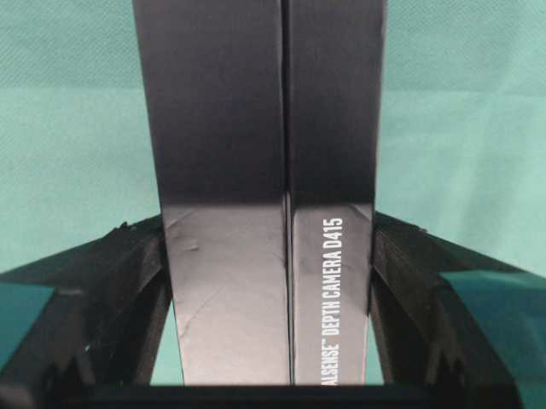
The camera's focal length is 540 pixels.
<question>Need depth of the spot at pixel x=416, y=62 from the camera.</question>
<answer>8.5 in</answer>
<question>Measure how far the spot at pixel x=212, y=271 and the spot at pixel x=507, y=63 are from each other.</question>
<answer>6.2 in</answer>
<question>Out of the spot at pixel x=99, y=266 and the spot at pixel x=341, y=308, which is closer in?</question>
<answer>the spot at pixel x=99, y=266</answer>
<question>8.6 in — is the spot at pixel x=212, y=271 closer than that to the camera?</question>
<answer>yep</answer>
<question>How far is the spot at pixel x=322, y=300 to the spot at pixel x=341, y=308?</question>
<answer>0.2 in</answer>
<question>From where this photo was taken, how far away is the spot at pixel x=339, y=155?</question>
<answer>4.9 in</answer>
